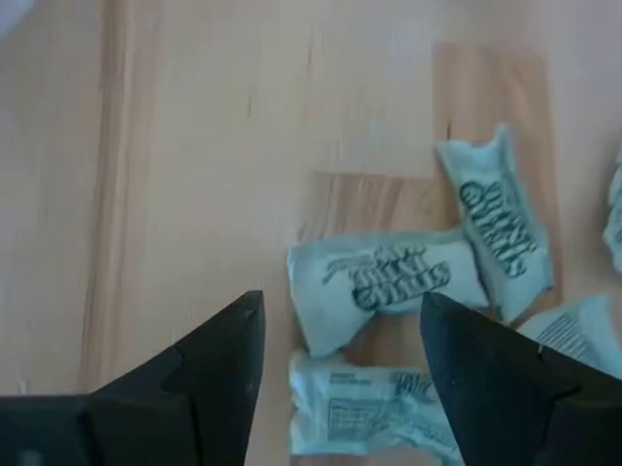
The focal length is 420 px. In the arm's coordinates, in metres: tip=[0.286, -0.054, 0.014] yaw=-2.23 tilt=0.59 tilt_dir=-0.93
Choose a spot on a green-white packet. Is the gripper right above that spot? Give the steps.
Green-white packet: pixel (506, 232)
Where the gripper would land: (344, 310)
Offset right in the picture ~ 0.052 m
Offset up in the picture ~ 0.024 m
Picture right, in the arm's axes = (cos(yaw), sin(yaw)) = (cos(-2.23), sin(-2.23)) = (-0.612, -0.790)
Picture up, in the arm's axes = (-sin(yaw), cos(yaw)) = (0.790, -0.612)
Move = offset right * picture right + offset up * picture up = 0.052 * (-0.612, -0.790) + 0.024 * (0.790, -0.612) = (-0.013, -0.056) m
Target = tip + move = (0.286, -0.054) + (-0.013, -0.056) = (0.273, -0.110) m
Distance to move = sqrt((-0.013)**2 + (-0.056)**2) = 0.057 m
Lined up (within 0.02 m)? 0.057 >= 0.02, so no
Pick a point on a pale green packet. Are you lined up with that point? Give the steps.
Pale green packet: pixel (362, 276)
Where the gripper would land: (344, 310)
Offset right in the picture ~ 0.005 m
Offset up in the picture ~ 0.009 m
Picture right, in the arm's axes = (cos(yaw), sin(yaw)) = (cos(-2.23), sin(-2.23)) = (-0.612, -0.790)
Picture up, in the arm's axes = (-sin(yaw), cos(yaw)) = (0.790, -0.612)
Move = offset right * picture right + offset up * picture up = 0.005 * (-0.612, -0.790) + 0.009 * (0.790, -0.612) = (0.004, -0.009) m
Target = tip + move = (0.286, -0.054) + (0.004, -0.009) = (0.290, -0.063) m
Distance to move = sqrt(0.004**2 + (-0.009)**2) = 0.010 m
Lined up (within 0.02 m)? 0.010 < 0.02, so yes
